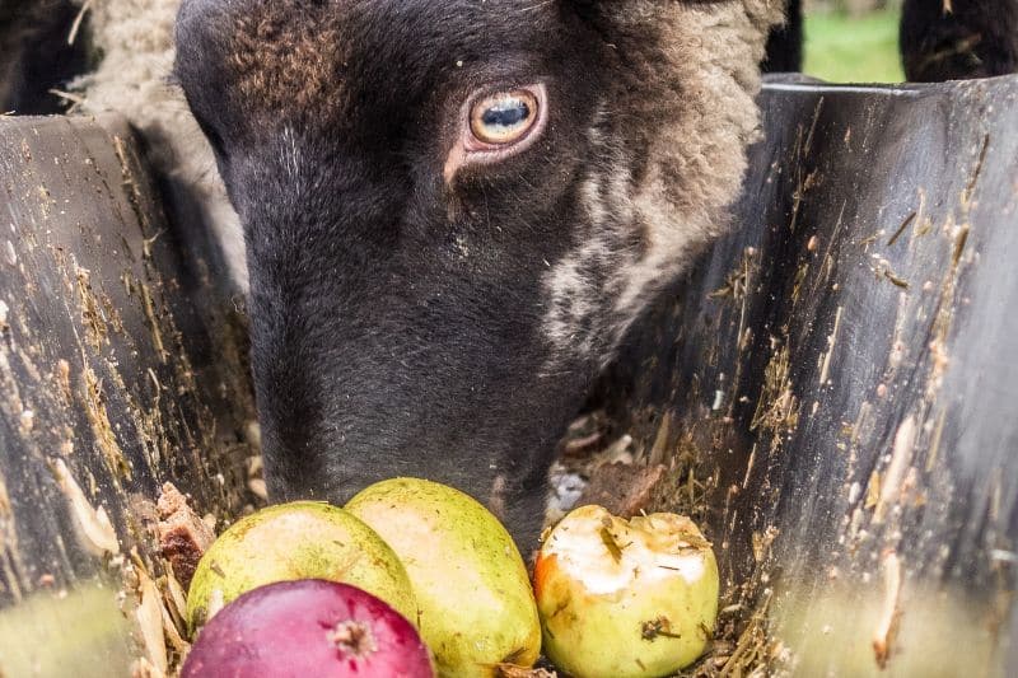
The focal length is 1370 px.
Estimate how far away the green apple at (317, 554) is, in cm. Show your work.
Edge pixels: (188, 589), (411, 585)
Actual size: about 6.9 cm
Size in the image = sqrt((411 - 188)^2 + (589 - 585)^2) = 223 px
Distance = focal length * actual size / size in the image = 1370 * 6.9 / 223 = 42.4 cm
